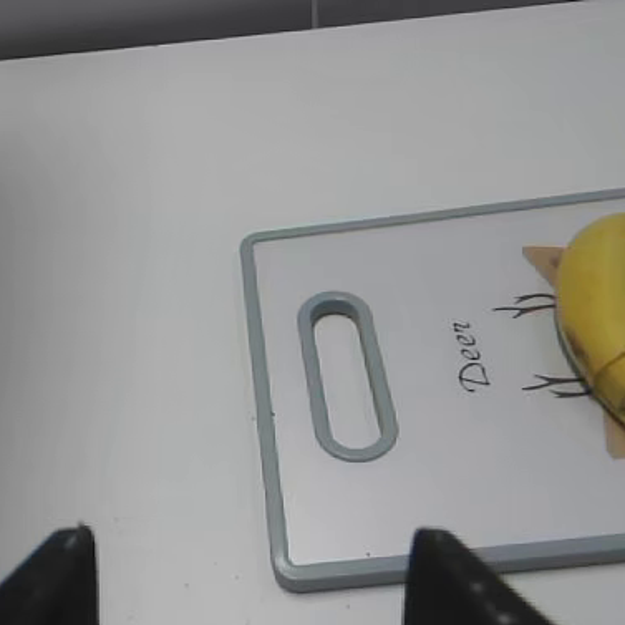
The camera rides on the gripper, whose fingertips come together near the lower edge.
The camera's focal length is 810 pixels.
Along the gripper's forward direction, how far do the fingertips have left to the board at x=465, y=430?
Answer: 254 mm.
Is the board at x=465, y=430 on the gripper's right or left side?
Answer: Right.
